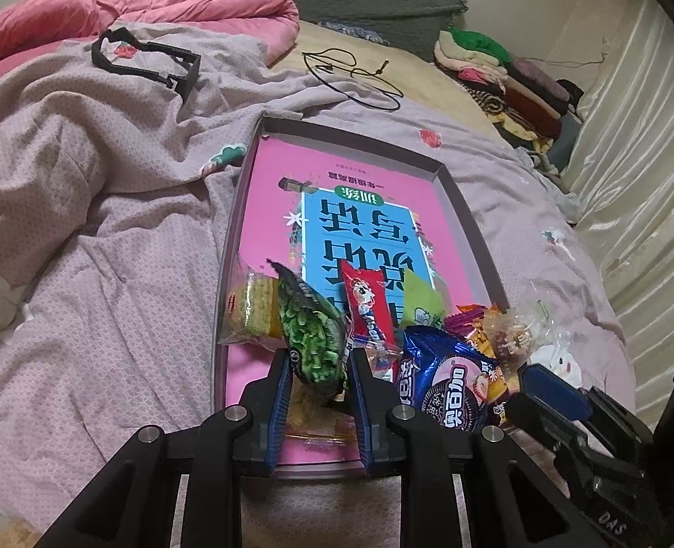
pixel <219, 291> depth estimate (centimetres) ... 15
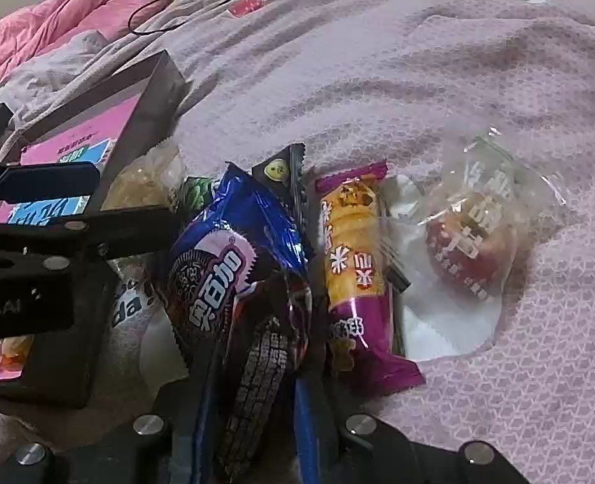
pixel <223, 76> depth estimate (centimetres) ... 29
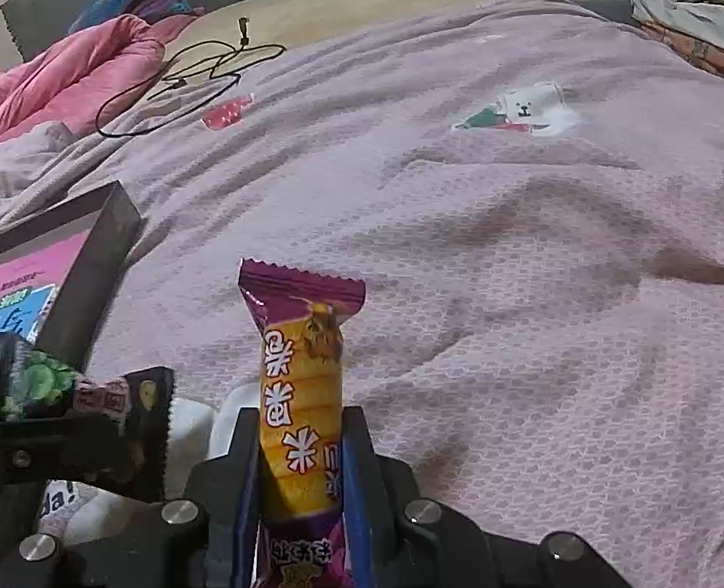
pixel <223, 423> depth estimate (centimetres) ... 17
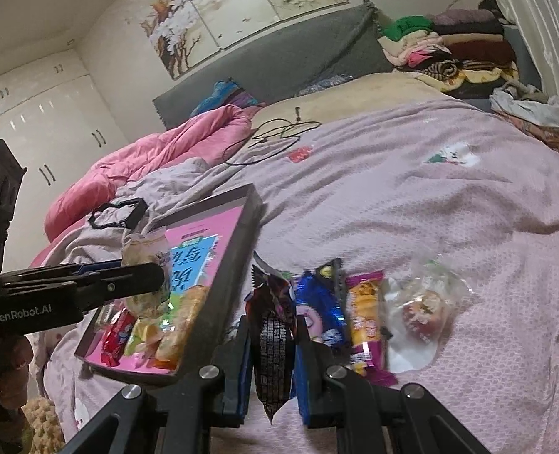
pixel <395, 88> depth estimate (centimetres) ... 84
